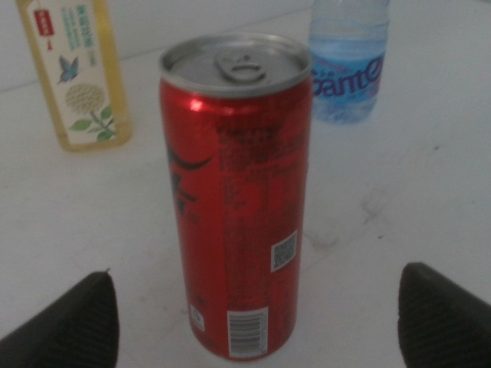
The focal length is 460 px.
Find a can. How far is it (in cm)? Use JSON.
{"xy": [236, 83], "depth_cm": 15.4}
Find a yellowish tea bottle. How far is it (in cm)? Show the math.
Pixel: (67, 25)
Edges: (40, 78), (118, 62)
Apparent span = √((118 − 40)² + (78 − 62)²) = 80 px
Physical span ≈ 5.7 cm
Depth = focal length × physical span ÷ apparent span = 460 × 5.7 ÷ 80 = 32.8 cm
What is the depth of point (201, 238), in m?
0.18
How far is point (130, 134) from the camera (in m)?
0.40
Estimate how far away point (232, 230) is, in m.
0.17
